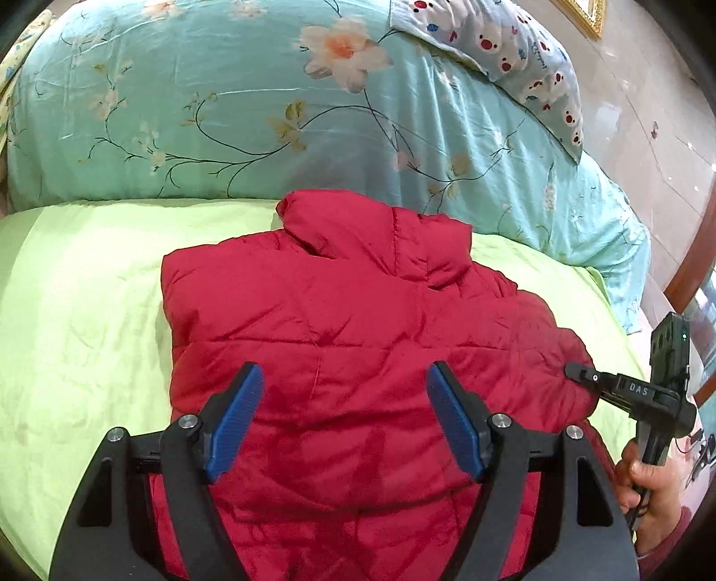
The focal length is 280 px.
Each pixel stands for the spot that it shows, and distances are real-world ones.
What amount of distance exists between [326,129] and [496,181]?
31.6 centimetres

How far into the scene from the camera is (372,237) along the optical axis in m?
0.31

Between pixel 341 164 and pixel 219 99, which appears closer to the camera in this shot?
pixel 219 99

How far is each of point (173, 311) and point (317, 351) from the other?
0.10 m

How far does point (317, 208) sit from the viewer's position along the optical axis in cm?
29.4

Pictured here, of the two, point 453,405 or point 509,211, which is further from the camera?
point 509,211

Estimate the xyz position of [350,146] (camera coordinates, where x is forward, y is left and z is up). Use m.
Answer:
(0.329, -0.007, 0.191)

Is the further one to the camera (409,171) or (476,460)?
(409,171)

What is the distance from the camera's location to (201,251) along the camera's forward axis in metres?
0.20

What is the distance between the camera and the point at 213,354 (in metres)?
0.15

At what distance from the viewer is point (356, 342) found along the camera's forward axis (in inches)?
7.08

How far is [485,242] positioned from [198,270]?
0.47 meters

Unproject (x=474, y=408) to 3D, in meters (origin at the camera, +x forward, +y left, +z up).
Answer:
(0.078, -0.043, -0.039)

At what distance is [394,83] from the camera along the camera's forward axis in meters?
0.28

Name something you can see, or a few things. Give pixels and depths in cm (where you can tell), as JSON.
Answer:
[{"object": "green sheet", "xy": [81, 313]}, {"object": "red jacket", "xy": [358, 322], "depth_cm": 18.7}, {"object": "floral quilt", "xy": [202, 112], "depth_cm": 24.5}]

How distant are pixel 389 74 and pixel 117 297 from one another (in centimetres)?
41.0

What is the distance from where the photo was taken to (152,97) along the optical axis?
0.21m

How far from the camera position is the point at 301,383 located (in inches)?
6.21
